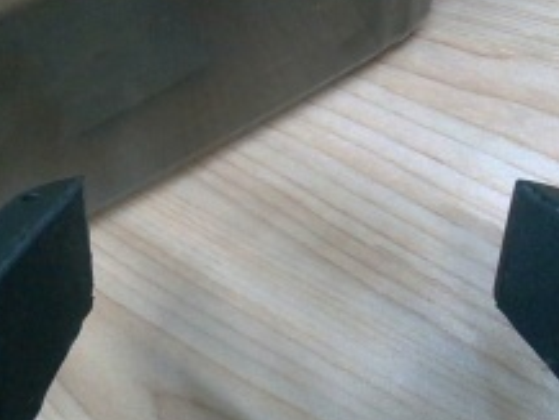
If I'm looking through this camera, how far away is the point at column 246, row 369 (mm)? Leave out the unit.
119
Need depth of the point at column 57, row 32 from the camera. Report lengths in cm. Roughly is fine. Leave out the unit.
11
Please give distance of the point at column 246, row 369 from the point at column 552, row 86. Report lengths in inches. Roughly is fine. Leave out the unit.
4
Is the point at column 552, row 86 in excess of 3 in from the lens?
yes
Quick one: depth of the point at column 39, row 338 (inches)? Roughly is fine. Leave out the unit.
3
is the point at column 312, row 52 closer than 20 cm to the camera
yes
